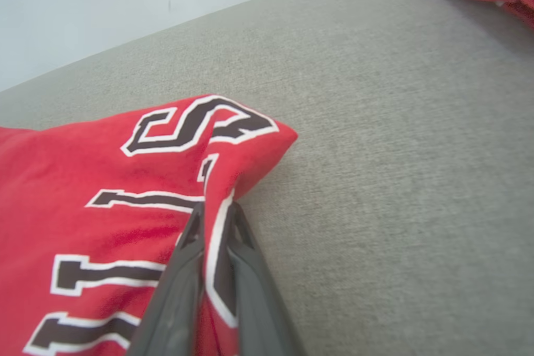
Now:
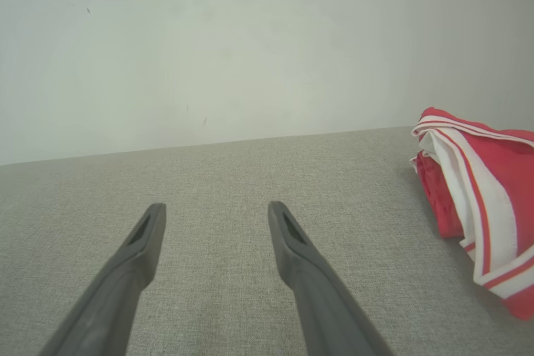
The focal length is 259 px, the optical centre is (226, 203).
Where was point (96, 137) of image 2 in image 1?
[47, 56]
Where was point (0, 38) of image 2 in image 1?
out of view
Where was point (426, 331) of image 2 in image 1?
[480, 156]
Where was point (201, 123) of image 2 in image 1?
[163, 9]
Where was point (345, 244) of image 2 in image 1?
[354, 77]
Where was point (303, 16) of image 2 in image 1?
out of view
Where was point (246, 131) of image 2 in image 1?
[220, 8]
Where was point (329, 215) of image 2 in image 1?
[329, 50]
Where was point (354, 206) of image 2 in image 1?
[363, 34]
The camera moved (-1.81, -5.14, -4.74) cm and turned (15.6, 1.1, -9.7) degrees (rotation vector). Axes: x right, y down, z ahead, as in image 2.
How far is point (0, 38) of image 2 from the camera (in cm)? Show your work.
In image 1: out of view, so can't triangulate
Depth ≈ 52.8 cm
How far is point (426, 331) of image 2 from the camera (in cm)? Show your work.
In image 1: (480, 156)
Lens distortion: too large to triangulate
Depth ≈ 15.5 cm
